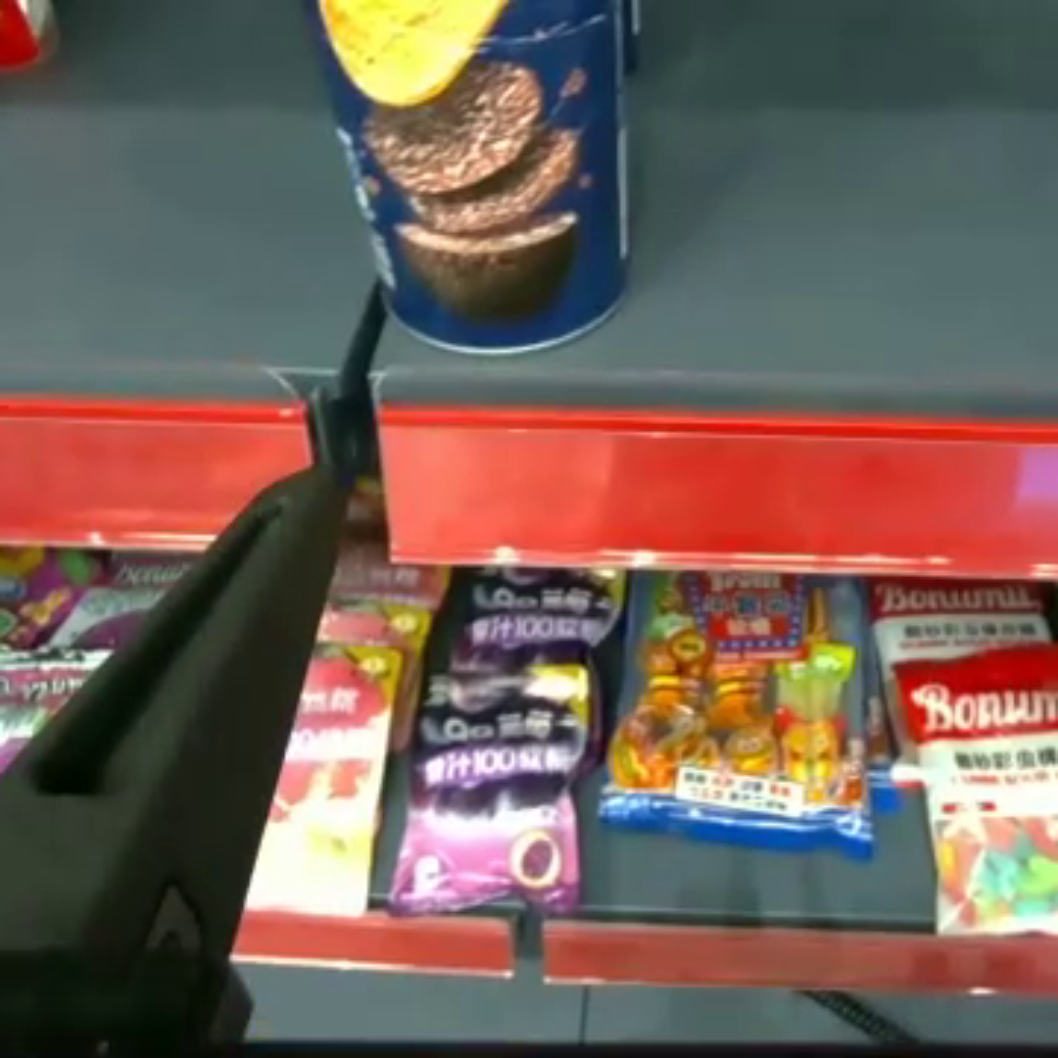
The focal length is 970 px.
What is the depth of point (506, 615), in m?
0.659
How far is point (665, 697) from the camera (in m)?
0.600
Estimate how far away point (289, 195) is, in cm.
29.0
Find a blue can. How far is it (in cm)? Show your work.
Position in the image: (492, 148)
Edge pixels: (357, 176), (624, 176)
Span in pixels = 624 - 357 = 267 px
Real span: about 6.1 cm
Distance from the camera = focal length * real span / span in pixels = 970 * 6.1 / 267 = 22.2 cm
